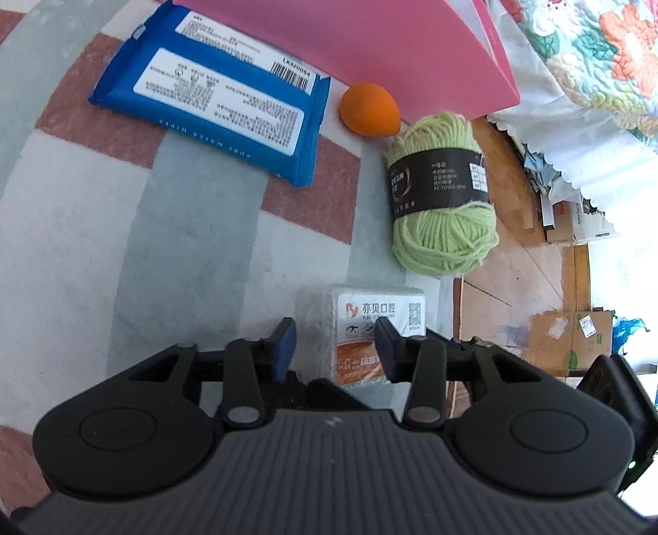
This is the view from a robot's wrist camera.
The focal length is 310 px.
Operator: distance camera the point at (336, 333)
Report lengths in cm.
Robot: The camera is 14.4 cm from the point at (336, 333).
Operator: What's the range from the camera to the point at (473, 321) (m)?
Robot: 0.336 m.
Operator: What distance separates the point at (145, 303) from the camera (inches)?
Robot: Looks like 4.6 in.
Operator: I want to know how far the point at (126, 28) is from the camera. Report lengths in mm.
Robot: Estimated at 108 mm.
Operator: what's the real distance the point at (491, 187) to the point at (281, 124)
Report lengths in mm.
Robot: Somewhere around 403 mm.
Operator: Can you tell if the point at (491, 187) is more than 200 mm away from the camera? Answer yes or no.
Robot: yes
